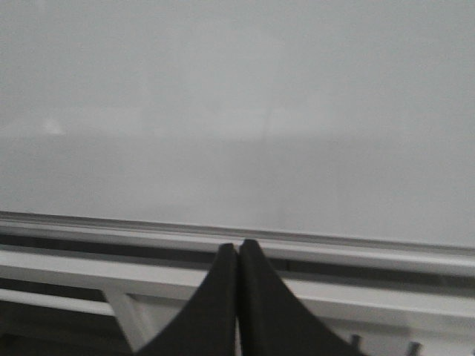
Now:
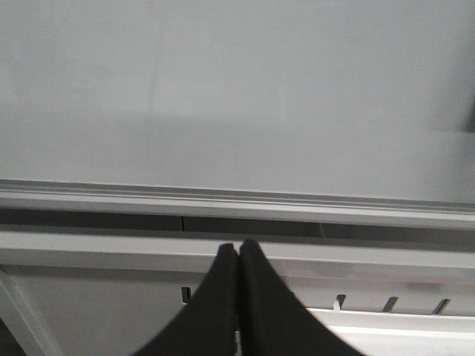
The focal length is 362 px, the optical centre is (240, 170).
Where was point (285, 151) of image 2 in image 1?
[429, 201]
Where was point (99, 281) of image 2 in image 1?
hidden
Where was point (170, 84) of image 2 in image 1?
[304, 136]
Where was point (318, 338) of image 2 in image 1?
on the gripper
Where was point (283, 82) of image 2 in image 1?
[428, 127]
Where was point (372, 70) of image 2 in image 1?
out of view
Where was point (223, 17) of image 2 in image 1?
[362, 67]
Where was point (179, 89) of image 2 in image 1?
[313, 140]
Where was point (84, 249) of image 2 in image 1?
hidden
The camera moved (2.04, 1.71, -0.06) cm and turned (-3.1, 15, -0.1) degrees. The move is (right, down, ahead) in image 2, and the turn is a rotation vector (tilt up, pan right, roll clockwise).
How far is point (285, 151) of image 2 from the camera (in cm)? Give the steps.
In image 1: (429, 201)
Lens distortion: small
Without the rotation = (429, 201) rotated by (3.1, -15, 0.1) degrees = (320, 180)
Disparity in x = 320 − 285 = 35 px
Pixels from centre = 320 − 240 = 80 px
Depth = (focal length × move right − pixels from centre × move ahead) / disparity = (362 × 2.04 − 80 × (-0.06)) / 35 = (738.48 − (-4.8)) / 35 = 743.28 / 35 = 21.2 cm
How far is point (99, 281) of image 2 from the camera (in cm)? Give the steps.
In image 1: hidden, so can't triangulate
Estimated depth ≈ 29.4 cm
